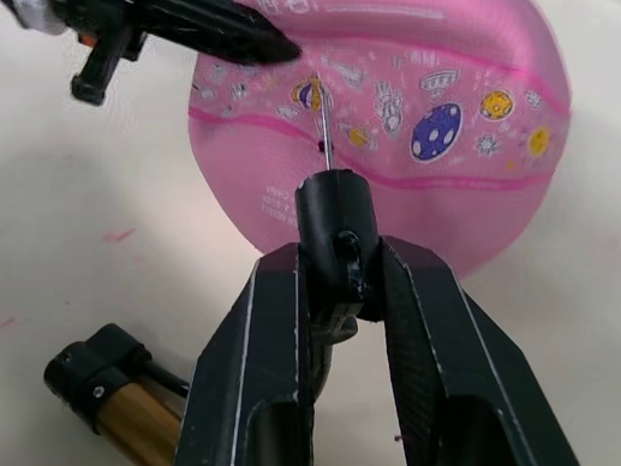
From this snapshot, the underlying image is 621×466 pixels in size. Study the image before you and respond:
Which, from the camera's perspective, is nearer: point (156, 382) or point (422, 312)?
point (422, 312)

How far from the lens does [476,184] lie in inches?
7.22

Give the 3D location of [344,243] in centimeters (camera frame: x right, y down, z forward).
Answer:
(0.7, 0.2, 9.5)

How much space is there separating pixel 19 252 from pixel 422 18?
0.943 ft

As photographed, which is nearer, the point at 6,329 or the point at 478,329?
the point at 478,329

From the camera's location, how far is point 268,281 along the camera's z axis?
79mm

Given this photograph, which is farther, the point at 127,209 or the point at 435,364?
the point at 127,209

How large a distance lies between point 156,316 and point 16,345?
0.09 metres

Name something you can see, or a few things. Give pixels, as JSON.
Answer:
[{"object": "needle", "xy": [326, 135]}]

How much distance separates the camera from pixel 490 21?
0.559 feet

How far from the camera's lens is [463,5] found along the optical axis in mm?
172

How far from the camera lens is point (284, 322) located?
0.07 m

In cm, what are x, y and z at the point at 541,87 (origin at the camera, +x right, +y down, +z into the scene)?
(8.2, -5.2, 16.9)

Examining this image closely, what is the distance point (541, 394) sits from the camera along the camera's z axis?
62 mm

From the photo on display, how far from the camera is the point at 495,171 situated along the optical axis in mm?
180

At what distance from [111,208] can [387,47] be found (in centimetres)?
22.3

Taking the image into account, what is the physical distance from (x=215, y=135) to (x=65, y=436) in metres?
0.18

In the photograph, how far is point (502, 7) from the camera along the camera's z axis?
16.9 cm
